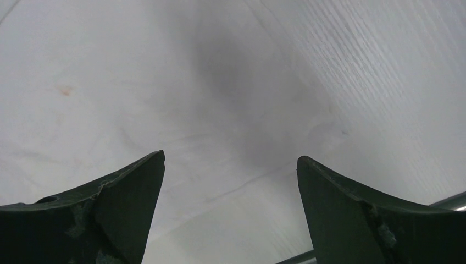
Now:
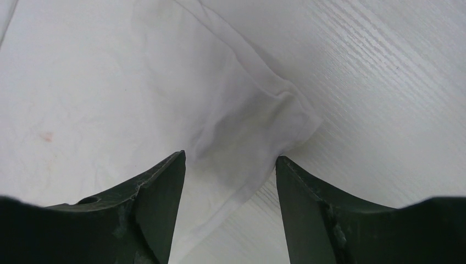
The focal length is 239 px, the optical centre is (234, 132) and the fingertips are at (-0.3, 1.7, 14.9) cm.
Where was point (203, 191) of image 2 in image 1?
[214, 168]
